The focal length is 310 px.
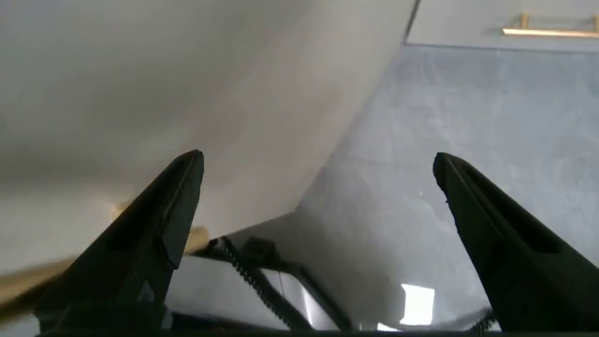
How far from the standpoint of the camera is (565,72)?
2.037 ft

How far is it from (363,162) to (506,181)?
296 mm

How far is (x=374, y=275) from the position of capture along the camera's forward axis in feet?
2.19

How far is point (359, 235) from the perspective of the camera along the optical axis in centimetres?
67.9

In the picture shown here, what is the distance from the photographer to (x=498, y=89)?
2.125ft

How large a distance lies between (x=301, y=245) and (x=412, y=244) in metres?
0.24

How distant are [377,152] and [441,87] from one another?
0.647 feet

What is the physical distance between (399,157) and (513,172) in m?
0.23

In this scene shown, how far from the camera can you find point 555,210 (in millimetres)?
611

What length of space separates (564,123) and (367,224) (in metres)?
0.45

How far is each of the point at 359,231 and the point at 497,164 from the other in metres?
0.32

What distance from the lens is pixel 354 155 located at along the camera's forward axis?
2.289 ft

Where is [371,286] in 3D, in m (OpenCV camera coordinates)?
(0.159, 0.258, 0.668)

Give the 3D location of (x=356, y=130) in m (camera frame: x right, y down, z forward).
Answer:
(0.133, -0.088, 0.707)

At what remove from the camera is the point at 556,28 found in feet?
1.50

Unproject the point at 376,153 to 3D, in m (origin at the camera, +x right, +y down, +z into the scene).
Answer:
(0.176, -0.035, 0.688)

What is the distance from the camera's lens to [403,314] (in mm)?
650

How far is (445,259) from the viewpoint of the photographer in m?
0.64
